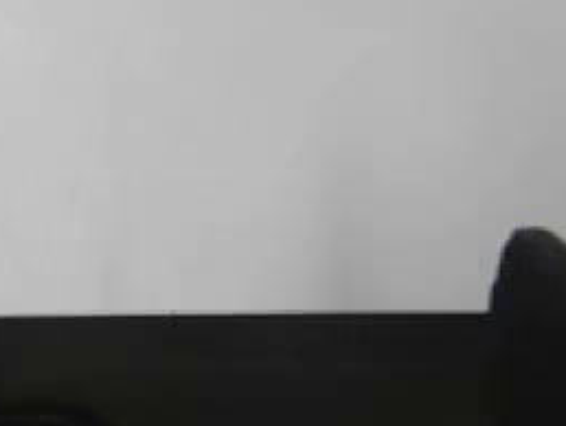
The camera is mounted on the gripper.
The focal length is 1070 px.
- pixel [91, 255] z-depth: 11.9 inches
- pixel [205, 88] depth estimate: 12.0 inches
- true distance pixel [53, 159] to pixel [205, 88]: 1.9 inches
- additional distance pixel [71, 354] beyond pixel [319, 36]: 27.4 inches
